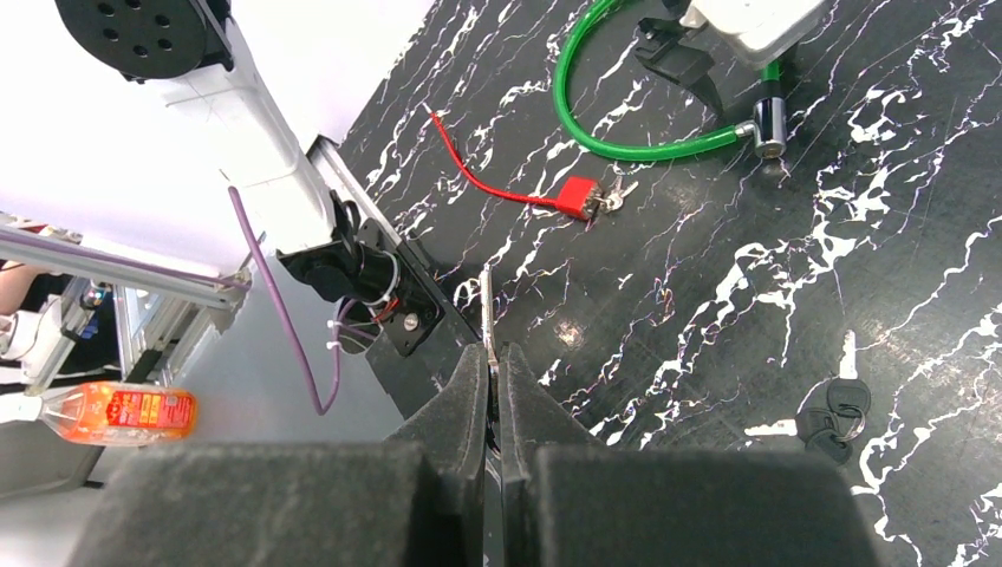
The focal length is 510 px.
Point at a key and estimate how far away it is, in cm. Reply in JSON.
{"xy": [837, 449], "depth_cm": 30.6}
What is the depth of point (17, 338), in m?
1.13
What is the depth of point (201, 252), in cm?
79.0
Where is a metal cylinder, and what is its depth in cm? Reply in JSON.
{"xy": [770, 106], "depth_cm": 37.4}
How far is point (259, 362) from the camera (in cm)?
73.0
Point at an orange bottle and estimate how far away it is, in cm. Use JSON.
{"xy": [105, 414], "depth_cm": 69.0}
